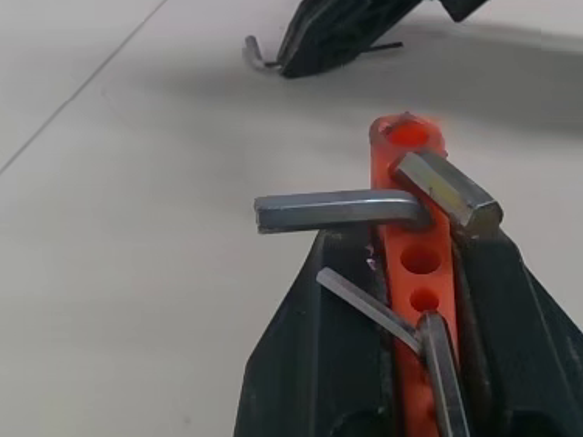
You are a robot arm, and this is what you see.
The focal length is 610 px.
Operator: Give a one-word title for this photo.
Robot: Tools
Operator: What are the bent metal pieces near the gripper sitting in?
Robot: They are sitting in the holes of an orange strip.
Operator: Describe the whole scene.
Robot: A perforated orange strip holding several L-shaped metal keys is seen up close, with dark gripper parts around it. Behind it is a pale, plain surface with a thin dark line across one corner. Another dark object with a bent metal piece is visible near the top.
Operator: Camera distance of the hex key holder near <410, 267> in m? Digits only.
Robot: 0.075
